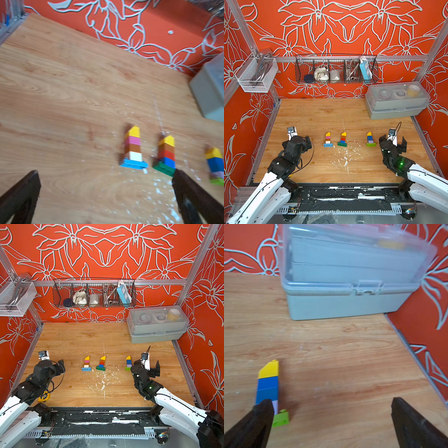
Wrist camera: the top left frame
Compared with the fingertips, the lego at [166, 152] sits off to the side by 16.6 centimeters to the right.
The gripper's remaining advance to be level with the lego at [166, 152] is 20.2 centimeters.
